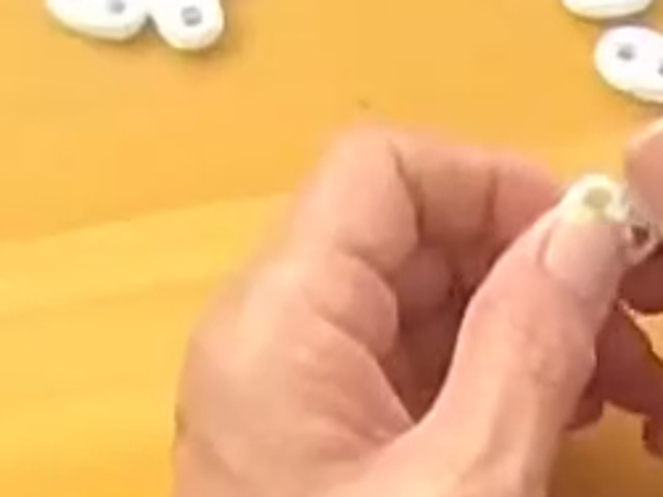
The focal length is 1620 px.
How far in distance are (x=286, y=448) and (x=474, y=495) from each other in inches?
1.19

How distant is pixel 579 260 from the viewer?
0.271 m

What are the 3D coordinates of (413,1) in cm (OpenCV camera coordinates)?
(1.9, -5.8, 37.5)

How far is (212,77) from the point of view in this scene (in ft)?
1.206

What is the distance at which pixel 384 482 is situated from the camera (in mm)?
248

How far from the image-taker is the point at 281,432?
25.4 centimetres

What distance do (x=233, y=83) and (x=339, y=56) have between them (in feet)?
0.082

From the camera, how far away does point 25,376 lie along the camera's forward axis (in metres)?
0.340

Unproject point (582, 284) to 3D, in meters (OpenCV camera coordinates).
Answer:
(0.042, 0.006, 0.269)

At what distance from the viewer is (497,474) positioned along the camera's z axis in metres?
0.249

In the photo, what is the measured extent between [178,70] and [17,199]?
4.7cm

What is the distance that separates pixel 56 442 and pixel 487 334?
0.110 meters

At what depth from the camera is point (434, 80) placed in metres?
0.368

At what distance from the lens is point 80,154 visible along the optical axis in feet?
1.173

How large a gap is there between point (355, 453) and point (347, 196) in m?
0.044

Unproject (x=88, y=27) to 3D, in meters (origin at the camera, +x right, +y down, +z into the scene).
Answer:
(-0.054, -0.050, 0.365)

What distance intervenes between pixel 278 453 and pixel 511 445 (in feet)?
0.119

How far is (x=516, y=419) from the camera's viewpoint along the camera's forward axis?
255 mm
